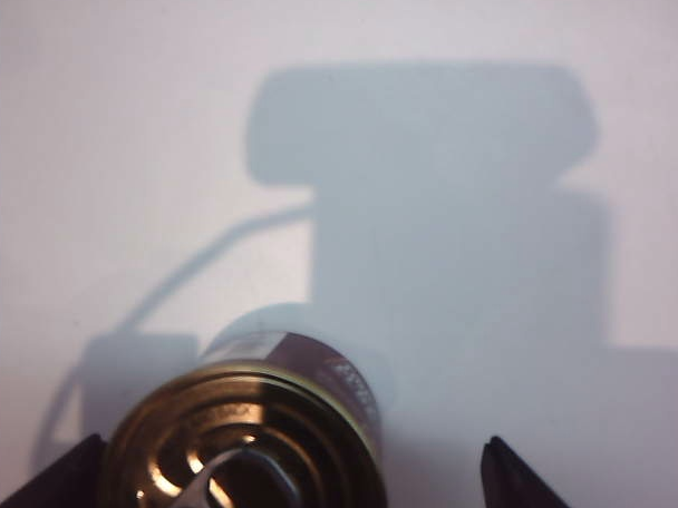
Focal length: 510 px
In this photo, of the spot at pixel (355,429) and the spot at pixel (441,158), the more distant one is the spot at pixel (441,158).
The distance from the camera to the spot at pixel (616,255) is 4.8 in.
Looking through the camera, the spot at pixel (257,495) is about 3.5 in away.
The photo places the spot at pixel (471,448) at a depth of 5.0 in.
The depth of the spot at pixel (638,421) is 4.9 in.
The spot at pixel (244,42) lies at roughly 4.9 in from the camera.
